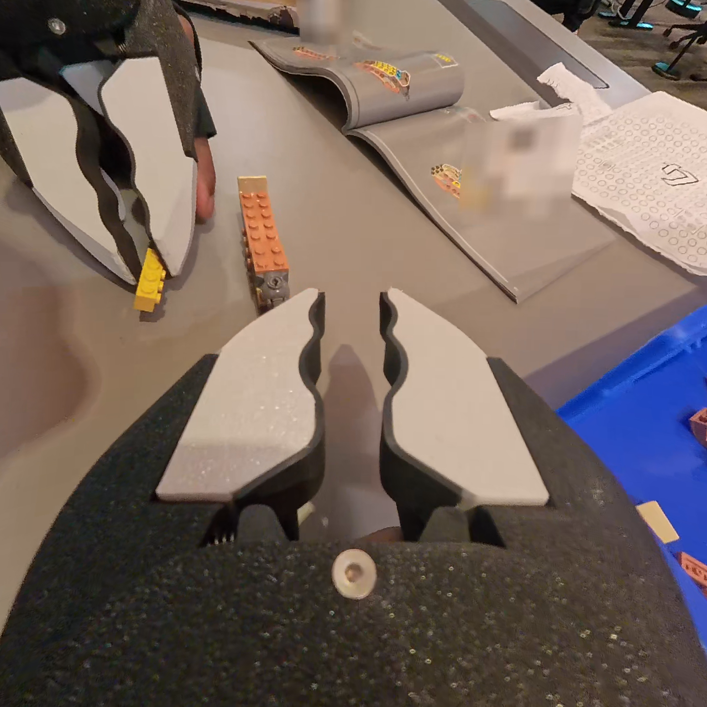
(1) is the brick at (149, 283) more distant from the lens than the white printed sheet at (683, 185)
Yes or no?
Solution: No.
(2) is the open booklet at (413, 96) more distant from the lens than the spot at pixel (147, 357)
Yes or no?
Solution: Yes.
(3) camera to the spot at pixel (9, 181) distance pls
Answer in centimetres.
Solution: 20.5 cm from the camera.
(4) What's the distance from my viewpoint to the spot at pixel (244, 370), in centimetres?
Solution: 8.9 cm from the camera.
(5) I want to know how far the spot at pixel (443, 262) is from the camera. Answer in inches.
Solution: The camera is 9.3 in from the spot at pixel (443, 262).
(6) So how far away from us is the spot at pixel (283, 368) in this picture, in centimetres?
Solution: Close to 9.0 cm.
